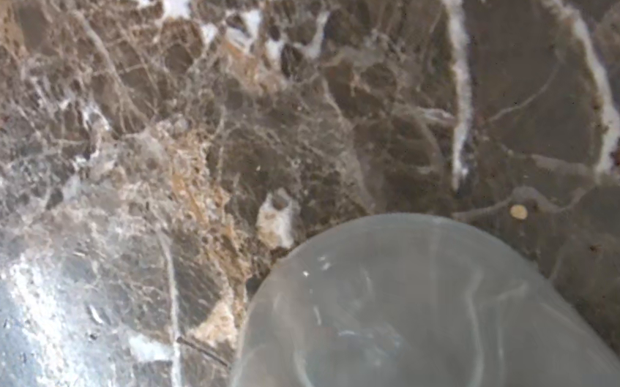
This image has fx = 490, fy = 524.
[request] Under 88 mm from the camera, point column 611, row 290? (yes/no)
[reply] no
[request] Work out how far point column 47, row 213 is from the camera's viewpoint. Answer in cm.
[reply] ~14.2 cm
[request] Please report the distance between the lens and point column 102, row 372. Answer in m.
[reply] ~0.145 m
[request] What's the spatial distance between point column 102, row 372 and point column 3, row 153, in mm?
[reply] ~72 mm
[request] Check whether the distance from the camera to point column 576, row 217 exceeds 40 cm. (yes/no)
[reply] no
